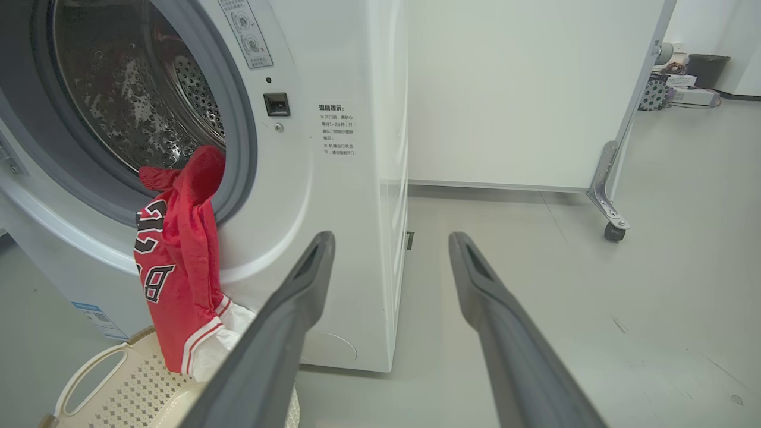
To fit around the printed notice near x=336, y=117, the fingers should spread 3.1 cm.
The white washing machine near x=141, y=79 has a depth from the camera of 56.7 cm.
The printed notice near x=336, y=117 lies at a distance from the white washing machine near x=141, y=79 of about 58.5 cm.
